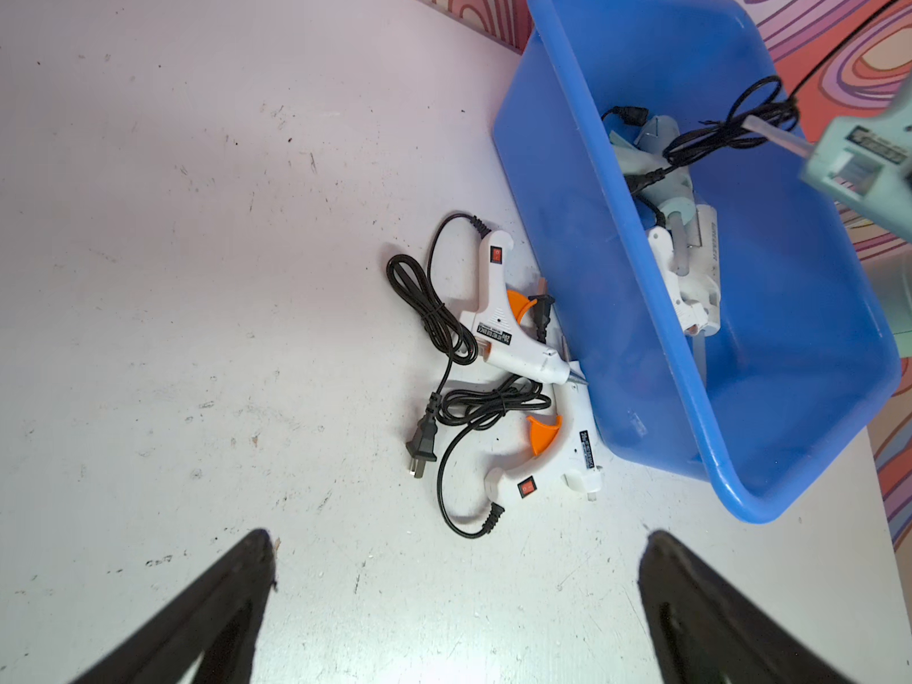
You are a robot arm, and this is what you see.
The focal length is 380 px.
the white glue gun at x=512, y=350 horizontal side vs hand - Right
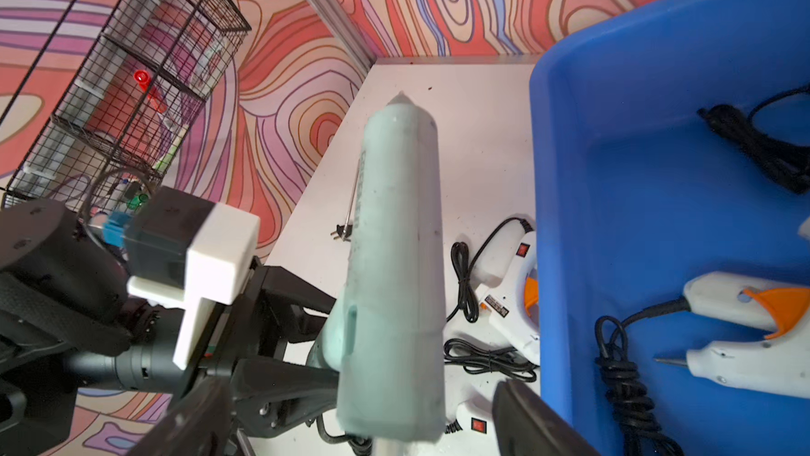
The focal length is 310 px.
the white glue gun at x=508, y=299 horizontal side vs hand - Right
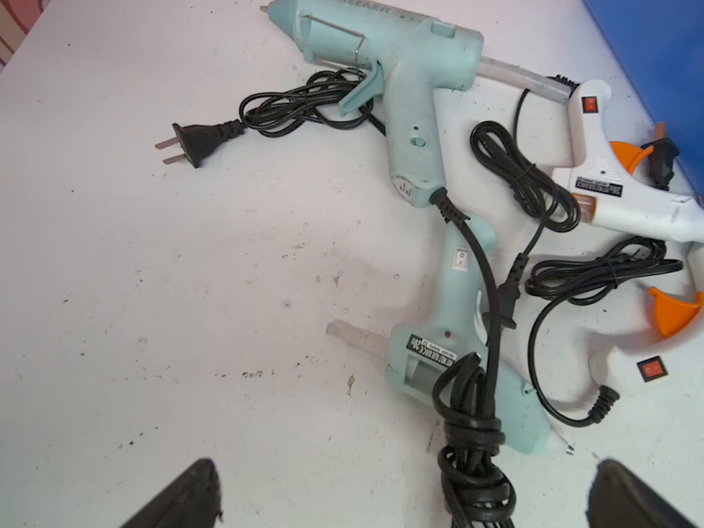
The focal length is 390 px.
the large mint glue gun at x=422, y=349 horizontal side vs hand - Right
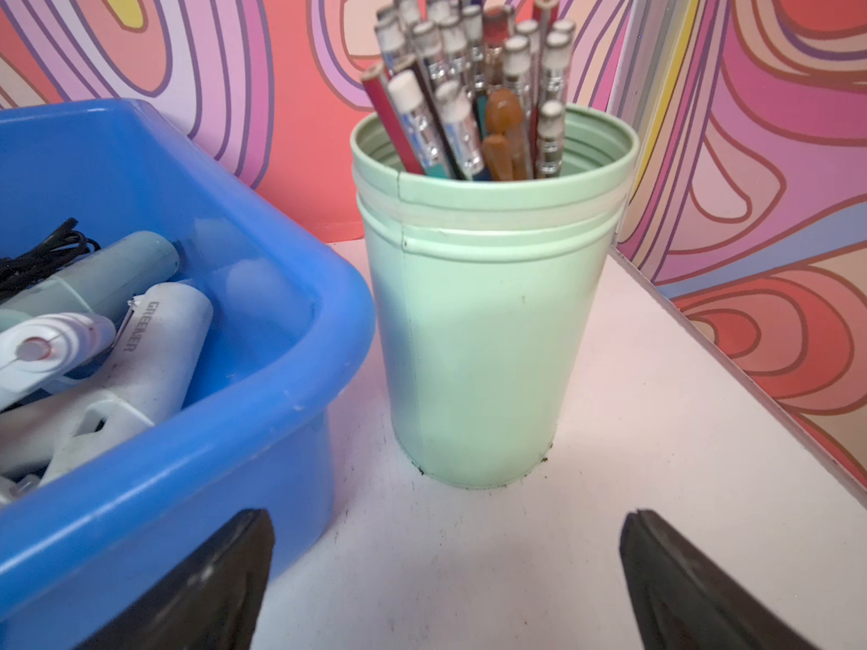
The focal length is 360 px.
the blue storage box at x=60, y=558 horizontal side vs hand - Left
